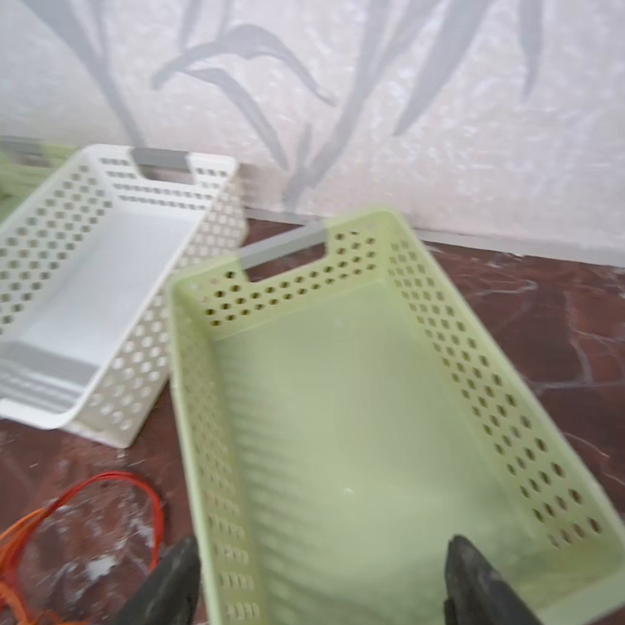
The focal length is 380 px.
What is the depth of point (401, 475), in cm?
29.0
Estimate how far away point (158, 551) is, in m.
0.28
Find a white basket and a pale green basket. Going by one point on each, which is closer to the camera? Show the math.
White basket: at (36, 338), depth ~ 40.1 cm
Pale green basket: at (371, 435), depth ~ 30.9 cm
Compare the depths: 30.9 < 40.1
Closer: pale green basket
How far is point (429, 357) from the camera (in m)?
0.34
